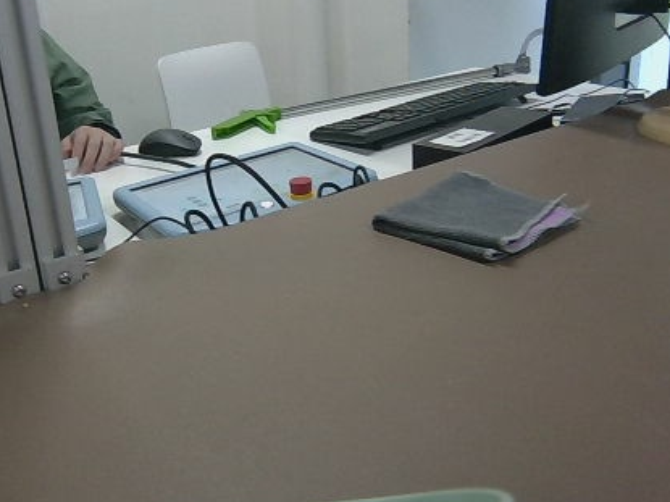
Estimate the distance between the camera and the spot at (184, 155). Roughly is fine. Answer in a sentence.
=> The distance between the camera and the spot at (184, 155) comes out to 118 centimetres.
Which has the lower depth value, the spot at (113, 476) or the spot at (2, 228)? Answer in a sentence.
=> Of the spot at (2, 228) and the spot at (113, 476), the one nearer the lens is the spot at (113, 476).
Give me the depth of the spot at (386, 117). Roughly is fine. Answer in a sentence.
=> Along the camera's viewing axis, the spot at (386, 117) is 124 centimetres out.
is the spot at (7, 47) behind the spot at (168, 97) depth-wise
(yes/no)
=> no
